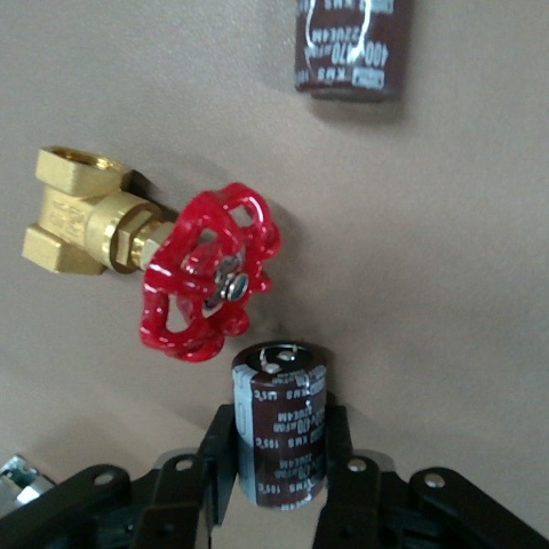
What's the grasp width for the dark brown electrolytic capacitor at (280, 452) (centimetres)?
2.8 centimetres, roughly.

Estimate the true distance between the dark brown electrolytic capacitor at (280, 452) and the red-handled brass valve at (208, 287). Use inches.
2.3 inches

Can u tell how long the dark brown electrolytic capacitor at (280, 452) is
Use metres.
It comes to about 0.052 metres.

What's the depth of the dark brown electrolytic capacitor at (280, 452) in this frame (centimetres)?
I'd say 13.4 centimetres.

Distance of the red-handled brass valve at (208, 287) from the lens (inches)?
Maybe 4.3 inches.

